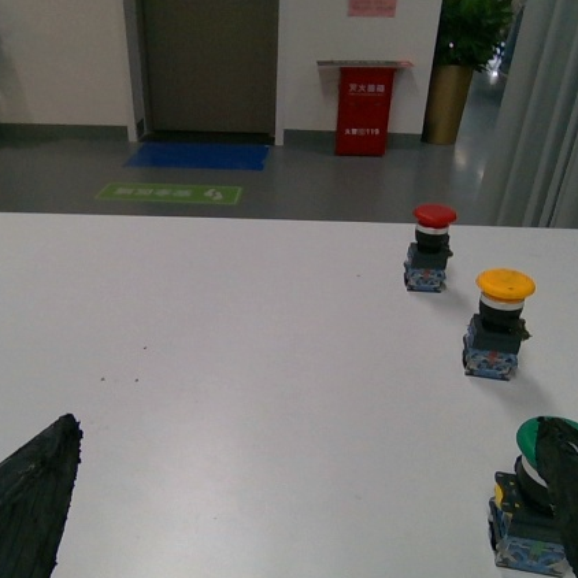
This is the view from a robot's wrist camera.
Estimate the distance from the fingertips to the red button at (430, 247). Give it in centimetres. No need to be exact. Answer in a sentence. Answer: Measured from the fingertips, the red button at (430, 247) is 42 centimetres away.
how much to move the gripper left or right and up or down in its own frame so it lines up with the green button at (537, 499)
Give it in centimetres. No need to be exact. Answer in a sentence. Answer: The alignment correction needed for the green button at (537, 499) in the end effector's frame is 12 centimetres right and 12 centimetres down.
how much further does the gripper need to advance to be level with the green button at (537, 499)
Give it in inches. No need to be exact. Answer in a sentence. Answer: Measured along the approach axis, the fingertips are short of the green button at (537, 499) by 4 inches.
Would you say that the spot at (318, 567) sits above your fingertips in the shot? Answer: No.
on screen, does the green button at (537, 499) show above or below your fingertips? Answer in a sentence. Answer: The green button at (537, 499) appears below the fingertips in the image.
